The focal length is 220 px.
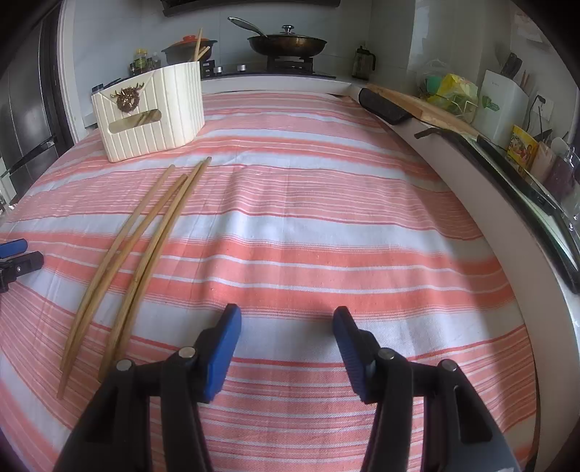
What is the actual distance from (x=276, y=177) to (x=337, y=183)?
6.1 cm

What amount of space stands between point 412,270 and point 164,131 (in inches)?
13.12

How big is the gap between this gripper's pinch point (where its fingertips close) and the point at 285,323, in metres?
0.01

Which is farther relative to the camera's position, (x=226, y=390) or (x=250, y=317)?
(x=250, y=317)

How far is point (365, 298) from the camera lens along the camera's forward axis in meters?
0.13

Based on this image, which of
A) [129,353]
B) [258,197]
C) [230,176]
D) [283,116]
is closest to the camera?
[129,353]

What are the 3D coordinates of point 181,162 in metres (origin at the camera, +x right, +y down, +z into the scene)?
(-0.129, -0.109, 0.237)

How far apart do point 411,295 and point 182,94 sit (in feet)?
1.12

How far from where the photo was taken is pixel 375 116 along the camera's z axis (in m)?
0.43

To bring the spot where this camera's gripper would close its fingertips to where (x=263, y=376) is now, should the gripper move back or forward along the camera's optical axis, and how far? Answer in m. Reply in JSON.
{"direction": "back", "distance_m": 0.029}

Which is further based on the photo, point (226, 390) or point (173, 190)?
point (173, 190)

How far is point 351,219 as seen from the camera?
17.9 cm

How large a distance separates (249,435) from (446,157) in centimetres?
32.9

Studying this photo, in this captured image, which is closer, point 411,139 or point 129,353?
point 129,353

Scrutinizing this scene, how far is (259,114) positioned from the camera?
357mm

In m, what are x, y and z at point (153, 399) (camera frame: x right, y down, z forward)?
(-0.071, 0.079, 0.084)

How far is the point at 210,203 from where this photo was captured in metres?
0.18

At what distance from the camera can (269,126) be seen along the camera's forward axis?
0.31 m

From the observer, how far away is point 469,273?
14.5 cm

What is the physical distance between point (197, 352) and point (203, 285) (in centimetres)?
6.4

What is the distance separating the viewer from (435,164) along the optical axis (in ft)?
0.77

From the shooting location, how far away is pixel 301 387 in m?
0.10

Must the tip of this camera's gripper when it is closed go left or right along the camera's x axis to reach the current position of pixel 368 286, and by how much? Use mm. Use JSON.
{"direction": "right", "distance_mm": 52}

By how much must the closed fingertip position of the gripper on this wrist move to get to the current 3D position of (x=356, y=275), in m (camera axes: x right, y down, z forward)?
(0.046, -0.020, 0.013)

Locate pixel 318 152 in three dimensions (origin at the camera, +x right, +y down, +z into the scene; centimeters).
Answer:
(3.9, -12.2, 25.6)

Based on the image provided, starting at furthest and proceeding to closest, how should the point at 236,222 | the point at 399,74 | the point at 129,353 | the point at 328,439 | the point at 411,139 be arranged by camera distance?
the point at 399,74 → the point at 411,139 → the point at 236,222 → the point at 129,353 → the point at 328,439

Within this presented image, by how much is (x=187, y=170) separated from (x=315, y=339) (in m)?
0.22
